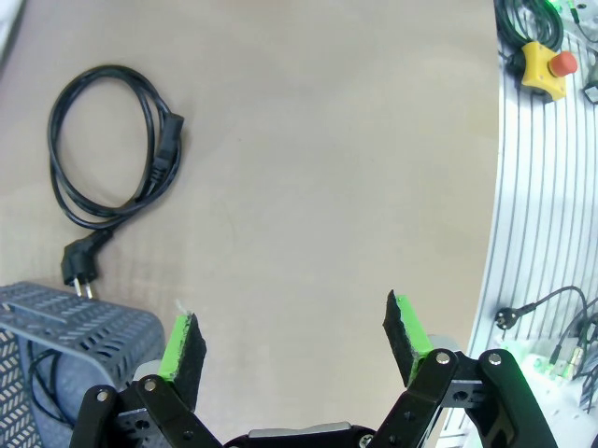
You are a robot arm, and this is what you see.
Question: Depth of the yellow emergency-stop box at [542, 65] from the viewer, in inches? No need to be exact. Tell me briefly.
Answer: The yellow emergency-stop box at [542, 65] lies at roughly 15in from the camera.

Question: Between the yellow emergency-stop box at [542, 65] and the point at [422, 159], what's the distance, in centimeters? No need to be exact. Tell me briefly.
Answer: The yellow emergency-stop box at [542, 65] and the point at [422, 159] are 33cm apart.

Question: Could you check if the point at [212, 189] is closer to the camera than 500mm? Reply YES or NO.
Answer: YES

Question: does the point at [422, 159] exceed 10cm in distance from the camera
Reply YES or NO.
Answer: YES

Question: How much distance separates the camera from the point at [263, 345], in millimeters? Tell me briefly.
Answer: The point at [263, 345] lies at roughly 305mm from the camera.

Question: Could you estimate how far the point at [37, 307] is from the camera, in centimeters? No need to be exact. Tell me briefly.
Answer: The point at [37, 307] sits 23cm from the camera.

